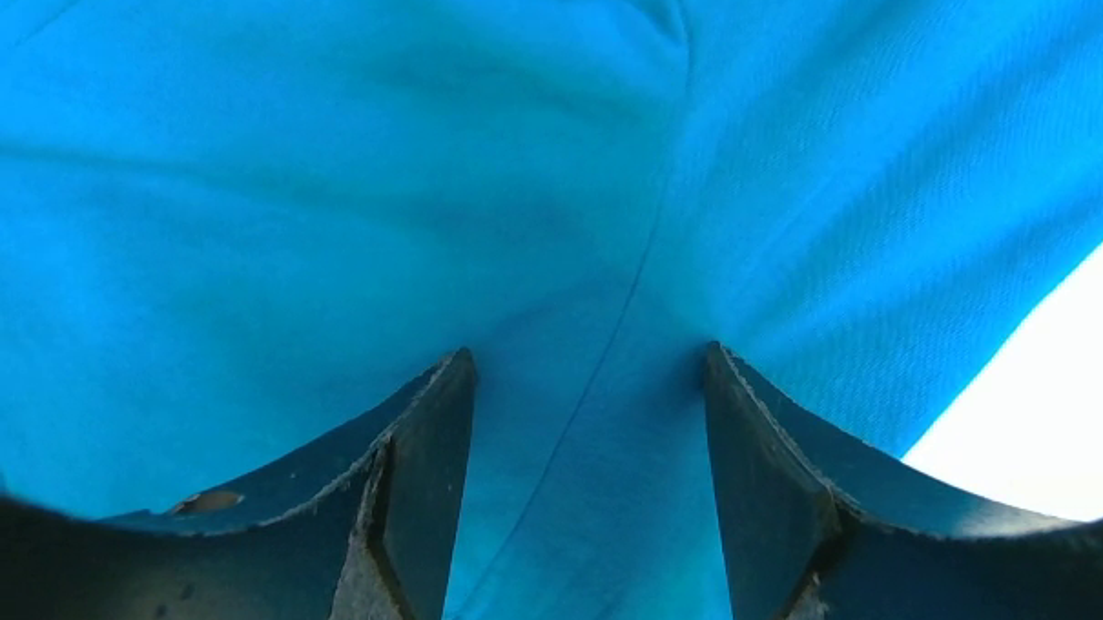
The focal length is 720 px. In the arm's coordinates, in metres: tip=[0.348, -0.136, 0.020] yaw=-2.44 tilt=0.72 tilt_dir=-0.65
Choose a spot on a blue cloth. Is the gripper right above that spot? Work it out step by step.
Blue cloth: pixel (580, 110)
Spot straight below the gripper: (589, 361)
Error right in the picture ≈ -0.002 m
Error up in the picture ≈ 0.052 m
Picture right, in the arm's axes = (cos(yaw), sin(yaw)) = (cos(-2.44), sin(-2.44)) = (-0.764, -0.645)
Picture up, in the arm's axes = (-sin(yaw), cos(yaw)) = (0.645, -0.764)
Move = error right · picture right + error up · picture up = -0.002 · (-0.764, -0.645) + 0.052 · (0.645, -0.764) = (0.035, -0.038) m
New position = tip + move = (0.348, -0.136) + (0.035, -0.038) = (0.383, -0.174) m
Distance to move = √(0.035² + (-0.038)²) = 0.052 m
Lined up (within 0.02 m)? 0.052 ≥ 0.02, so no
